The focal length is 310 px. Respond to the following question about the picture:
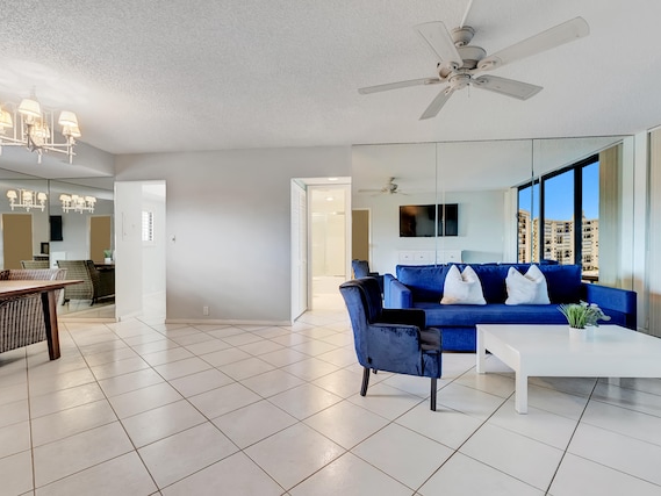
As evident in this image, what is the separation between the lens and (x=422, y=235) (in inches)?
175

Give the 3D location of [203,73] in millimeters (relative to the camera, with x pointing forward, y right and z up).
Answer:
(2500, -1008, 1388)

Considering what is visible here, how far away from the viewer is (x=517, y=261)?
422 cm

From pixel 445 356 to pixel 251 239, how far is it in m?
2.89

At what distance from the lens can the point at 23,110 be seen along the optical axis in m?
2.44

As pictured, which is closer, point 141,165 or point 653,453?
point 653,453

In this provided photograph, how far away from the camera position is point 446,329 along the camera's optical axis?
3.25 metres

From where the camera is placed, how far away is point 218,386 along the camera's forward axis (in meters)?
2.54

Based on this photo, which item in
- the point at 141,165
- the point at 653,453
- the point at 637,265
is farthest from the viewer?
the point at 141,165

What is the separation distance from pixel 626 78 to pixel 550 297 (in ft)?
7.65

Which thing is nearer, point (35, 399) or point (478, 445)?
point (478, 445)

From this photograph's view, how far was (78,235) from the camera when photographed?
4.74 m

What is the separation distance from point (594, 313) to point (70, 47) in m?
4.18

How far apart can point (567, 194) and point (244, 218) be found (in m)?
4.62

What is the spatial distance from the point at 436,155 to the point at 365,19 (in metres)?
2.73

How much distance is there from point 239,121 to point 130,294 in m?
3.44

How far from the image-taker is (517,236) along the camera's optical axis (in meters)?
4.28

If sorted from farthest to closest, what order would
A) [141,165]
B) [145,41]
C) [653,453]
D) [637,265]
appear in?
[141,165] > [637,265] > [145,41] > [653,453]

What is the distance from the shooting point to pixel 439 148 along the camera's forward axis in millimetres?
4283

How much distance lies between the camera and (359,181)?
14.4ft

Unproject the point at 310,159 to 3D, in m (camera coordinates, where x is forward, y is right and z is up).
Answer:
(4.34, -0.27, 1.23)

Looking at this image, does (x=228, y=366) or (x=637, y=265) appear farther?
(x=637, y=265)

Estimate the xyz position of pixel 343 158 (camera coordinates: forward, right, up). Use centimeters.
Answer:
(431, 18, 123)
